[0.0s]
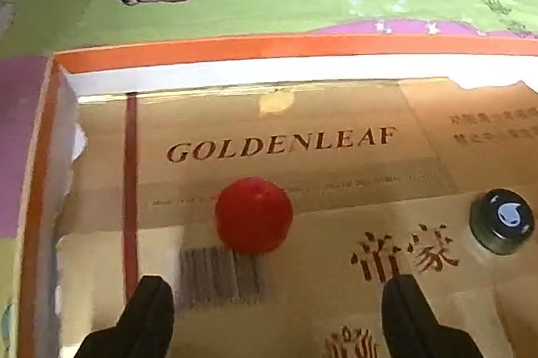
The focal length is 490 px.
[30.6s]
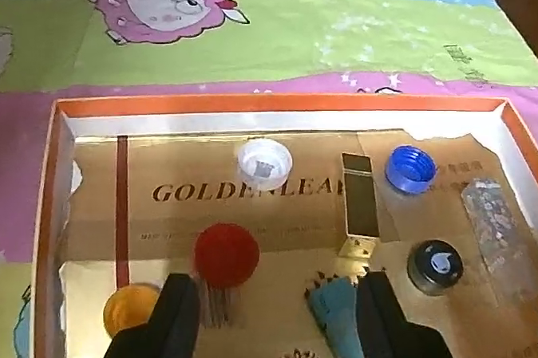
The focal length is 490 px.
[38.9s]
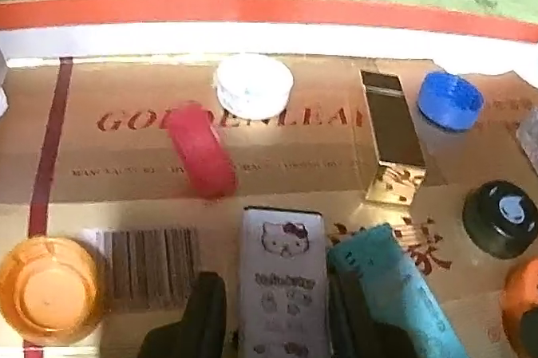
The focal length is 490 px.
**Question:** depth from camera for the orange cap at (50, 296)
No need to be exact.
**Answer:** 119 millimeters

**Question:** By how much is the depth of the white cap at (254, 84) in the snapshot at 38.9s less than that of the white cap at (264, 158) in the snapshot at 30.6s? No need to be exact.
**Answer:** 81 millimeters

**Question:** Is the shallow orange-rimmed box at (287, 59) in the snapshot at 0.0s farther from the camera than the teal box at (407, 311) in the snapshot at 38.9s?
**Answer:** Yes

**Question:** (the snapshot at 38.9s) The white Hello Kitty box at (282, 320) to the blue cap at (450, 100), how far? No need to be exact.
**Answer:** 140 millimeters

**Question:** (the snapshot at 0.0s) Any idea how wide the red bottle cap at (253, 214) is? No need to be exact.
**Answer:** 31 millimeters

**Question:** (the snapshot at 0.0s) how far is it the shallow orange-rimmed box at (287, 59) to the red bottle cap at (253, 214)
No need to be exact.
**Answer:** 99 millimeters

